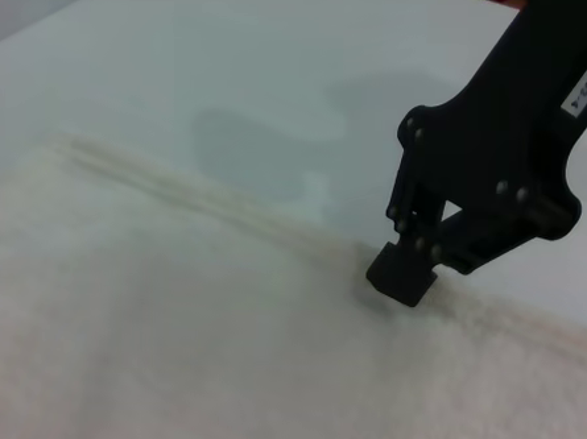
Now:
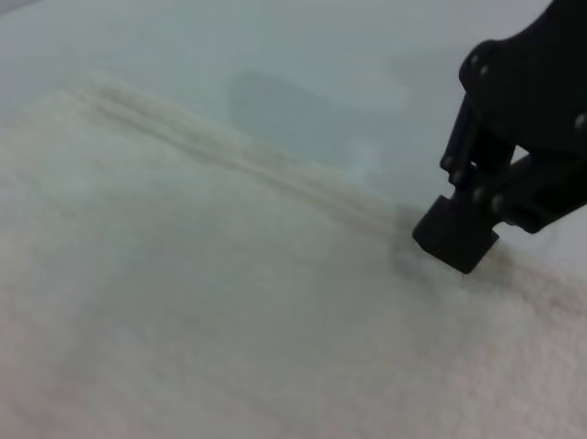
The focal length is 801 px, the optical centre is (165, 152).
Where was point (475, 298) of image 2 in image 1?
[414, 322]
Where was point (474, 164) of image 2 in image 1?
[414, 213]
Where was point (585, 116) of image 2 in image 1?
[504, 183]
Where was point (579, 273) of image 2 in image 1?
[496, 292]
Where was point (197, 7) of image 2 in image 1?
[146, 45]
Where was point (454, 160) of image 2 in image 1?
[397, 210]
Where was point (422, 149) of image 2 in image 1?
[360, 182]
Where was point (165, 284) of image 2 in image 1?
[156, 329]
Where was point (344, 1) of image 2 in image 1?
[279, 33]
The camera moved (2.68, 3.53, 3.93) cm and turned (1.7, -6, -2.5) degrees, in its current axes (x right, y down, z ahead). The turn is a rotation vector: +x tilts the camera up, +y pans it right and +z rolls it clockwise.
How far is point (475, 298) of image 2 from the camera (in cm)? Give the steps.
Same point in image 1: (414, 322)
Lens distortion: small
With the camera's turn undone = (414, 322) rotated by (-1.7, 6, 2.5) degrees = (503, 367)
Disparity in y = 367 - 298 = 69 px
Pixels from centre = 367 - 152 = 215 px
Depth = (focal length * move down - pixels from centre * move ahead) / disparity = (801 * 3.53 - 215 * 3.93) / 69 = (2827.53 - 844.95) / 69 = 1982.58 / 69 = 28.7 cm
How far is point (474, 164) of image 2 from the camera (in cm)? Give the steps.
Same point in image 1: (414, 213)
Lens distortion: small
With the camera's turn undone = (414, 213) rotated by (-1.7, 6, 2.5) degrees = (507, 253)
Disparity in y = 253 - 164 = 89 px
Pixels from centre = 253 - 152 = 101 px
Depth = (focal length * move down - pixels from centre * move ahead) / disparity = (801 * 3.53 - 101 * 3.93) / 89 = (2827.53 - 396.93) / 89 = 2430.6 / 89 = 27.3 cm
